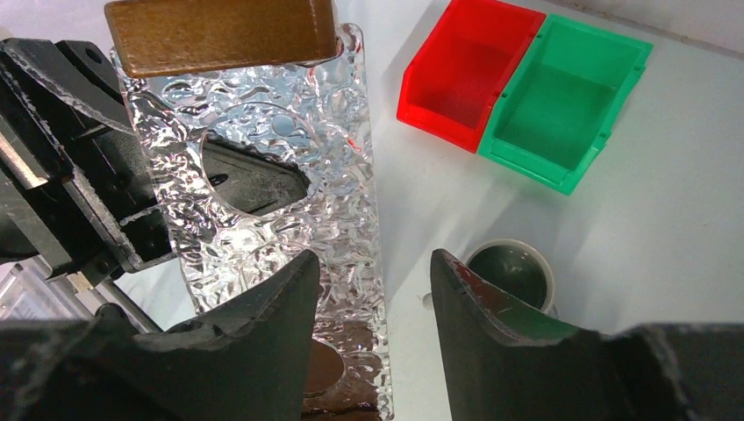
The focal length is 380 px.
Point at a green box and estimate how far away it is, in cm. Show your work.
Position in the image: (582, 66)
Opposite edges: (524, 174), (599, 29)
Size in pixels = sqrt((599 - 524)^2 + (174 - 29)^2) = 163 px
Physical size ≈ 18.4 cm
Distance = focal length * physical size / size in pixels = 380 * 18.4 / 163 = 42.9 cm
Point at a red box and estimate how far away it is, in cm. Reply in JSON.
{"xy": [461, 69], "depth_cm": 53.6}
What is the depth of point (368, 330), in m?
0.150
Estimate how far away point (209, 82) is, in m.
0.107
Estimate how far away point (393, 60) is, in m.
0.575
